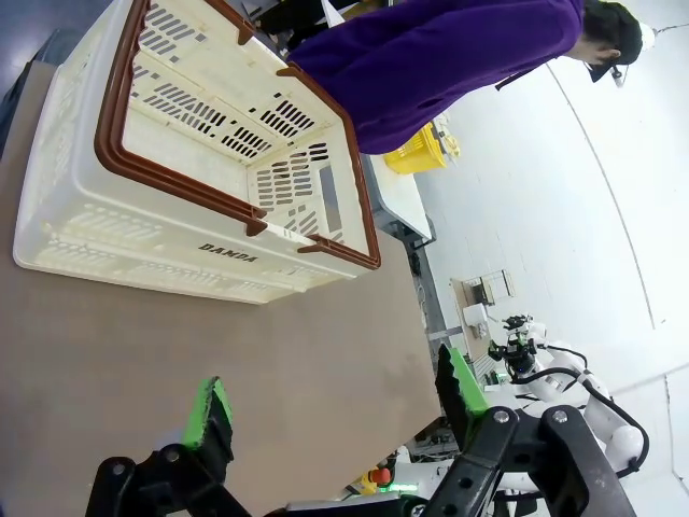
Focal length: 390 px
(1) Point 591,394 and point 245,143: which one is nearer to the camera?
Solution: point 245,143
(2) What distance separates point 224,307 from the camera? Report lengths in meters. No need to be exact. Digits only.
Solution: 0.52
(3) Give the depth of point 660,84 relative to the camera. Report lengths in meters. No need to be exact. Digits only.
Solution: 3.30
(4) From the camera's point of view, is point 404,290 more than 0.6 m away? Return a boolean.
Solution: true
